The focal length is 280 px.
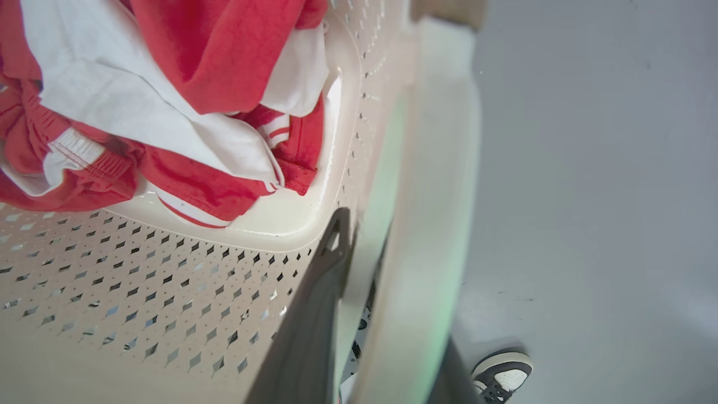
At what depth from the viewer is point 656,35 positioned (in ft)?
1.198

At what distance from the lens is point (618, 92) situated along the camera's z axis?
1.238ft

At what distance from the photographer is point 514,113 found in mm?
413

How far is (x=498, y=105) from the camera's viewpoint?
0.413 meters

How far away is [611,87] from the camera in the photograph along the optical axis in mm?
376
